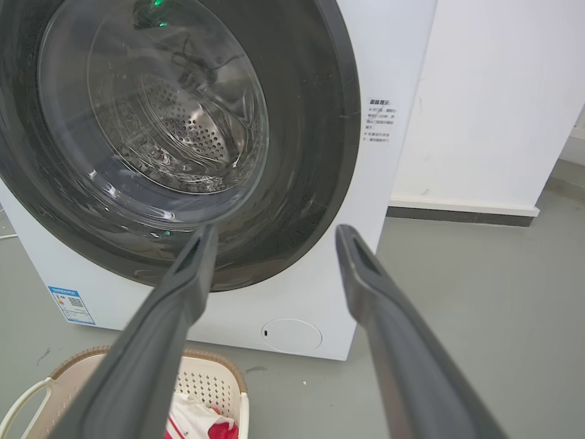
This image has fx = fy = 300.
<question>Which is further off, the surface at x=531, y=166 or the surface at x=469, y=78?
a) the surface at x=469, y=78
b) the surface at x=531, y=166</question>
<answer>b)</answer>
<question>distance from camera to the white wall near x=492, y=92?
a) 260.1 cm
b) 146.8 cm
c) 460.9 cm
d) 82.9 cm</question>
<answer>d)</answer>
<question>What is the true 3D distance from the surface at x=576, y=81 to the white wall near x=492, y=92?
a) 21.1 cm
b) 32.6 cm</question>
<answer>a)</answer>
<question>If I'm looking through this camera, how far away is the surface at x=479, y=67?
a) 155.8 cm
b) 79.8 cm</question>
<answer>b)</answer>
<question>what depth is the surface at x=576, y=81 at
a) 37.9 cm
b) 79.5 cm</question>
<answer>b)</answer>
